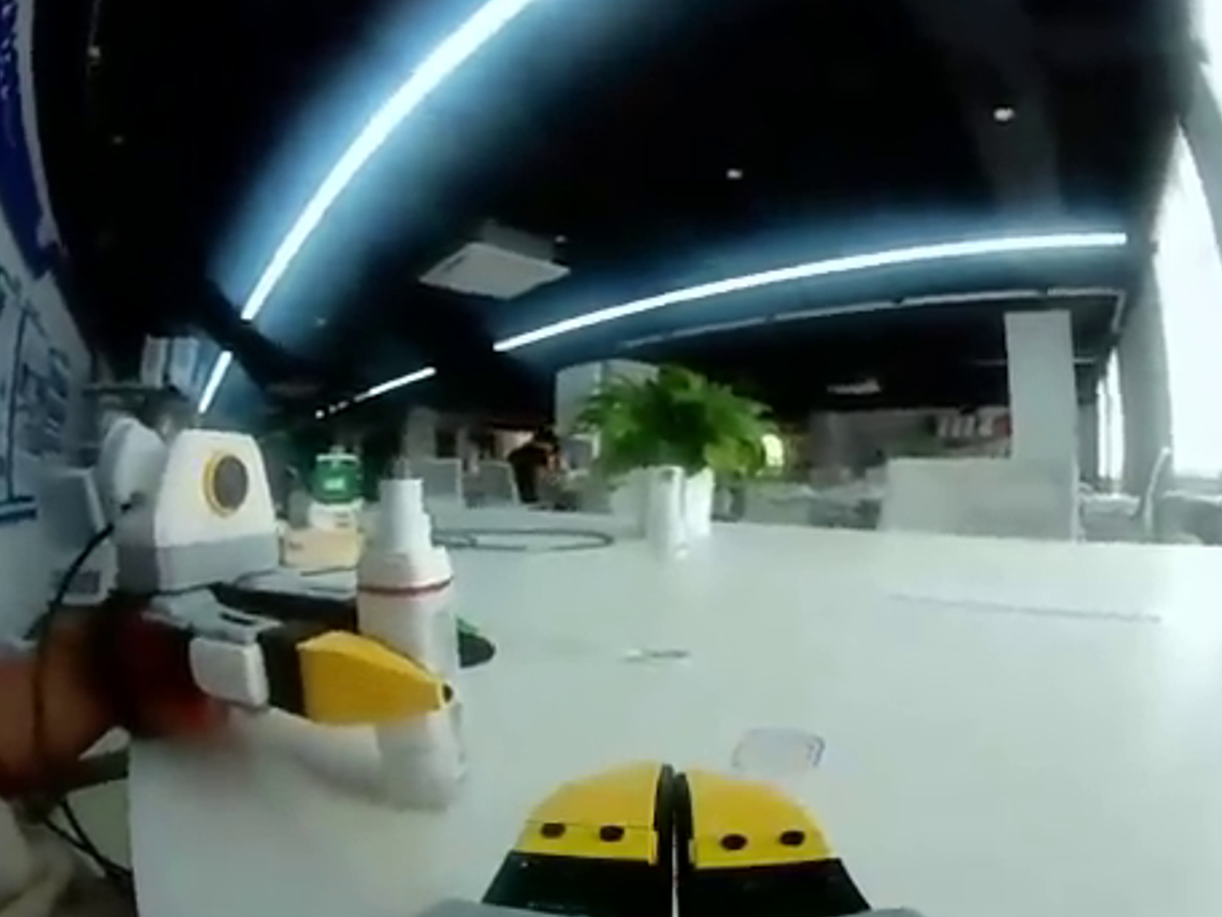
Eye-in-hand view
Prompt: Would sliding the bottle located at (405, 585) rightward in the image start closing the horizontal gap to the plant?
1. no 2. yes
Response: 2

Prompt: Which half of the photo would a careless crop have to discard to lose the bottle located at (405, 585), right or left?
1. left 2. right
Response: 1

